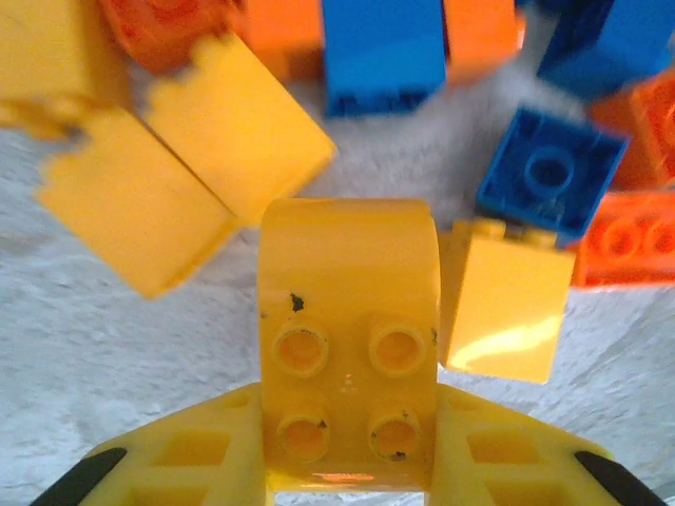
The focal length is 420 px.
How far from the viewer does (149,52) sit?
0.115 m

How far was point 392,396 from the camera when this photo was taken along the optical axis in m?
0.070

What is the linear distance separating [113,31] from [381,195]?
0.308 feet

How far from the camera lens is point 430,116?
0.141m

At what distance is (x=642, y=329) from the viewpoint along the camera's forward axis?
154mm

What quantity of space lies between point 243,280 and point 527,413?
0.114 m

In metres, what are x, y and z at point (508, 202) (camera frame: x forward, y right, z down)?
(0.124, 0.050, -0.015)

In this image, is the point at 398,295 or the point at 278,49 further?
the point at 278,49

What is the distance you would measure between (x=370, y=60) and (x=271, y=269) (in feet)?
0.222

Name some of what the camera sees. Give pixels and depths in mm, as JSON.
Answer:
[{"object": "bench", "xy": [105, 348], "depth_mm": 136}, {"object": "yellow brick", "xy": [348, 286], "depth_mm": 69}]

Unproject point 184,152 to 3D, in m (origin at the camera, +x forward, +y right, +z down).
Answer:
(0.104, -0.040, -0.026)

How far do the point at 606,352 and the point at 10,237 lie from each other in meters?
0.211

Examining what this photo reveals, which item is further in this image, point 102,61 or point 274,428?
point 102,61

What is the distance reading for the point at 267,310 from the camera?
7.0 centimetres

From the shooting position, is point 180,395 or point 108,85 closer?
point 108,85

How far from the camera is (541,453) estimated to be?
0.061 metres

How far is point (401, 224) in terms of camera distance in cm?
7.2

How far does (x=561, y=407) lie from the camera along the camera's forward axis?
153 mm
